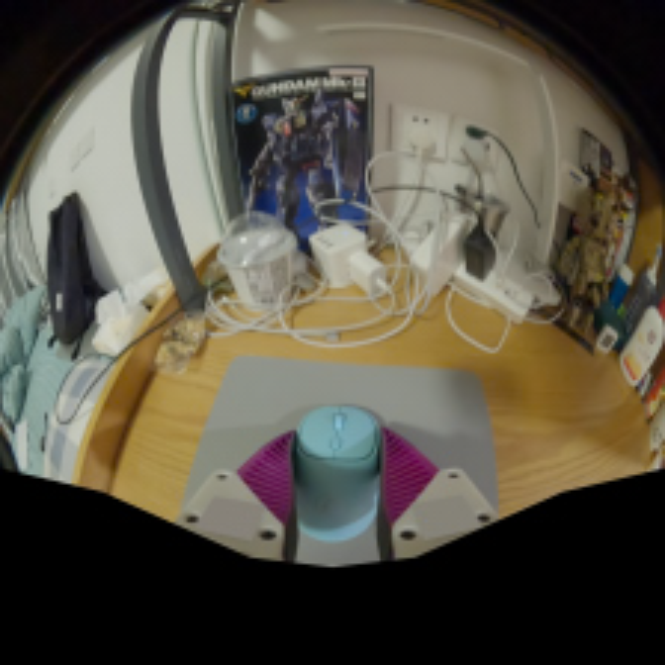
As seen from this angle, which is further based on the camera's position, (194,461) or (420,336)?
(420,336)

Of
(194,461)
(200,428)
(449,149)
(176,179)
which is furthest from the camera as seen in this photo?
(176,179)

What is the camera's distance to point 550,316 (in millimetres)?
297

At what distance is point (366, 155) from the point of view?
276mm

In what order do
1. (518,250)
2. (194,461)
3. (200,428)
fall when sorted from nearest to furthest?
(194,461)
(200,428)
(518,250)

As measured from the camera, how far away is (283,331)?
28.2 cm

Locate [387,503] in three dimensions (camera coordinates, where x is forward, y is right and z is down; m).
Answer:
(0.080, 0.020, 0.064)

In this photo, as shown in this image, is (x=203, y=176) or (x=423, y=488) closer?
(x=423, y=488)

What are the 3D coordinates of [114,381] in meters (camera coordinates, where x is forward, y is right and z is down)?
(0.194, -0.231, 0.053)

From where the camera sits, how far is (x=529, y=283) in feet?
1.068

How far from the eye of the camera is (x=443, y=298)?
0.329 meters

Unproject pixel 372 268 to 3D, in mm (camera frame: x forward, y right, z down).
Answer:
(296, 46, -74)

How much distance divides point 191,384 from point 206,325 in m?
0.085

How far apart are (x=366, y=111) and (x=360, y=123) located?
0.020 meters

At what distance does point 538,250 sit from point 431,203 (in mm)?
209

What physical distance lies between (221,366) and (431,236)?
28.6 centimetres

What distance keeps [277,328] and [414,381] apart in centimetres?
16.3

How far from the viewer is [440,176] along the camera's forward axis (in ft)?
1.095

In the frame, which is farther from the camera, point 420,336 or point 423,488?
point 420,336

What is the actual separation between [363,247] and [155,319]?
279 mm

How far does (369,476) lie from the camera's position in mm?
125

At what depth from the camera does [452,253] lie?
0.289 meters

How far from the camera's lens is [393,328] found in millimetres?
293
